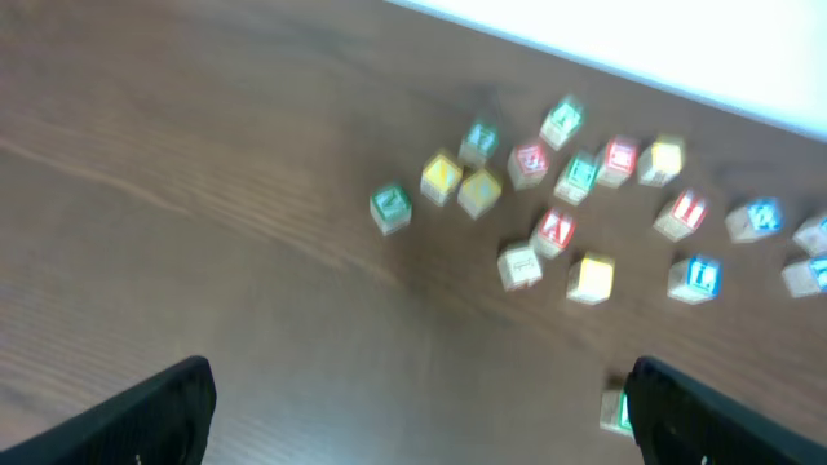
The block at pixel x=392, y=208 sits 12.1 in from the gripper's fingertips.
The yellow cube at pixel x=443, y=172 is located 13.1 in from the end effector's fingertips.
